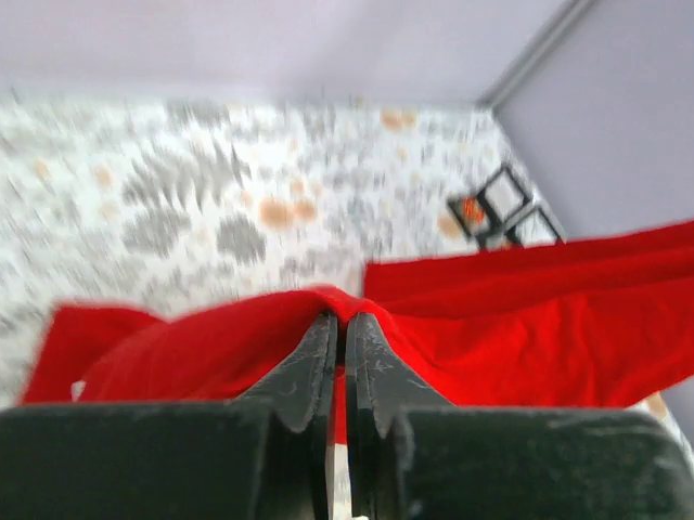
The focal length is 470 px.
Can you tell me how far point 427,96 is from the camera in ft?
2.68

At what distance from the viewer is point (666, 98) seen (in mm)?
658

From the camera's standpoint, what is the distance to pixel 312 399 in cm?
7.8

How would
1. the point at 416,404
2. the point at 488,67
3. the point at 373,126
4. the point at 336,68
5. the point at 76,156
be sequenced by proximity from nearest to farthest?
the point at 416,404 < the point at 76,156 < the point at 336,68 < the point at 373,126 < the point at 488,67

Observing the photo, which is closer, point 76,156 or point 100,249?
point 100,249

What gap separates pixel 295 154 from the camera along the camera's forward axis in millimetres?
635

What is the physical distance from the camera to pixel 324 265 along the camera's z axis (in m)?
0.57

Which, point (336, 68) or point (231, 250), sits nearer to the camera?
point (231, 250)

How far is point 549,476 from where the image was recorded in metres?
0.03

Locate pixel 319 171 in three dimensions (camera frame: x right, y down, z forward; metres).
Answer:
(-0.037, -0.120, 0.639)

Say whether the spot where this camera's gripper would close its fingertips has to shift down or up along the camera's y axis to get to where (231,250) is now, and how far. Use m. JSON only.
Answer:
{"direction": "up", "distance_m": 0.031}

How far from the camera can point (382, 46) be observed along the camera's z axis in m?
0.67

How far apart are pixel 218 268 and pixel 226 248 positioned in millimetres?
27

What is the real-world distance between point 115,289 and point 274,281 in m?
0.16

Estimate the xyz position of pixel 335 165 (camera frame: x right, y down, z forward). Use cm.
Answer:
(-1.6, -13.3, 65.5)

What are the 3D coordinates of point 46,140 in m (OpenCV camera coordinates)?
(-0.322, -0.128, 0.502)

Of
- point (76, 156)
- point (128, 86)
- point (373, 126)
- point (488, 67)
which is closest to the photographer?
point (76, 156)

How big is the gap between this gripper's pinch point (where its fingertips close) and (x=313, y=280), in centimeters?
40.4

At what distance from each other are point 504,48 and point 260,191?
49.7 cm

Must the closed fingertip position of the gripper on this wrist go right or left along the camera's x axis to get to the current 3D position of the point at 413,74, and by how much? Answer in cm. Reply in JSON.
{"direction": "right", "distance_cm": 10.7}

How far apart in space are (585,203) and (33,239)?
784 mm

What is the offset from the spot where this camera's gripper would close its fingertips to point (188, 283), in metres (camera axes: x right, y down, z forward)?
(-0.166, 0.004, 0.340)

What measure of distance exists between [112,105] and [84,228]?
0.569 feet

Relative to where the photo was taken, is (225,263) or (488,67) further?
(488,67)

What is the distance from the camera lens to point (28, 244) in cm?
44.4

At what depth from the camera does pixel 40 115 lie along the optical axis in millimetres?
513

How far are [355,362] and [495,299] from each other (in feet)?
0.71
